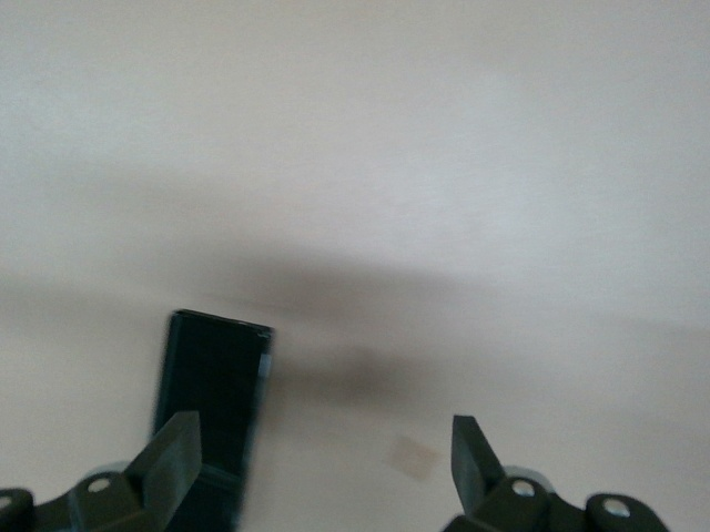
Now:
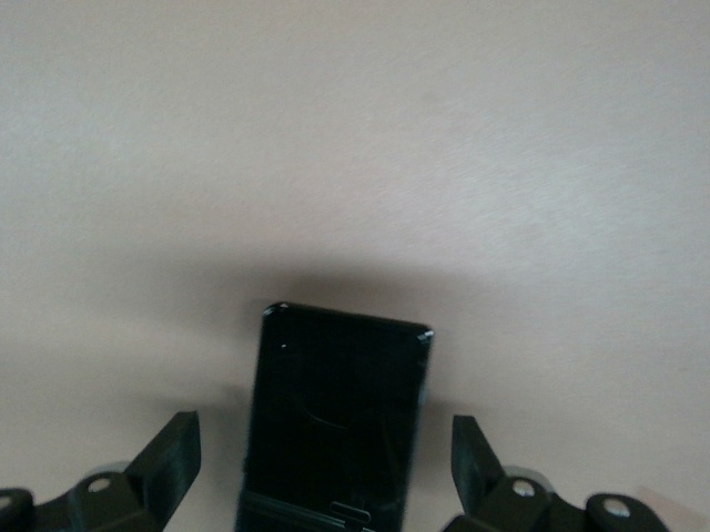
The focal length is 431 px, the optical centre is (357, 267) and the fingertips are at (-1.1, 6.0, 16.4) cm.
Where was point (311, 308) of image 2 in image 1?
[198, 313]
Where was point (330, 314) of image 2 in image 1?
[210, 319]
